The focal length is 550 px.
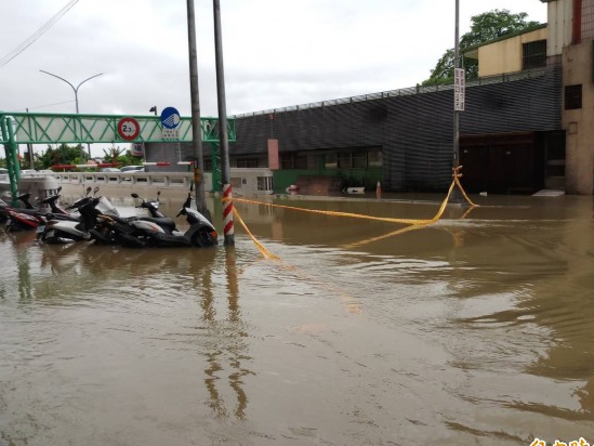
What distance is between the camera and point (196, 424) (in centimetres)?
373

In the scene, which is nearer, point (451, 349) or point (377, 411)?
point (377, 411)

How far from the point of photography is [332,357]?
16.0 ft

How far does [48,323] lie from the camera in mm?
6190

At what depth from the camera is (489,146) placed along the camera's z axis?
23.7 metres

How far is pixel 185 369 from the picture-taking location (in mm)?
4707

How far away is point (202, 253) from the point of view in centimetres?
1043

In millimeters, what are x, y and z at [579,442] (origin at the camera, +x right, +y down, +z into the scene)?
(1765, 1370, 3399)

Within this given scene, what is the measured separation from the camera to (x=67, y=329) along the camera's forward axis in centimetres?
591

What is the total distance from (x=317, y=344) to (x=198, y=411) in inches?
62.7

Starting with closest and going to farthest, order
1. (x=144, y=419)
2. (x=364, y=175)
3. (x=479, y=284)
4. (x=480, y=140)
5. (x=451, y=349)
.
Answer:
(x=144, y=419) < (x=451, y=349) < (x=479, y=284) < (x=480, y=140) < (x=364, y=175)

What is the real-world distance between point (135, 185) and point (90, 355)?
29.1 meters

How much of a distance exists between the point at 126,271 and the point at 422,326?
534cm

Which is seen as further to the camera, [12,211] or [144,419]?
[12,211]

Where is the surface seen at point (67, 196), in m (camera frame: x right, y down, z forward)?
(-12.65, -1.46, 30.38)

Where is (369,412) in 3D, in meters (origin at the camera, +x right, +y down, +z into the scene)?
(0.51, 1.33, 3.84)

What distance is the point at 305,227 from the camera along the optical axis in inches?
554

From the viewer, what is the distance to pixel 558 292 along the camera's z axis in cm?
685

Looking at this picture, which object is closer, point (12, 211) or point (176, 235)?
point (176, 235)

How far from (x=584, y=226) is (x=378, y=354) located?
9.64m

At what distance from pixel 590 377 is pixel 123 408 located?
3.60 metres

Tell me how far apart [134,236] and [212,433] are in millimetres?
8160

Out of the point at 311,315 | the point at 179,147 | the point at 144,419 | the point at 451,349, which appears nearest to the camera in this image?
the point at 144,419
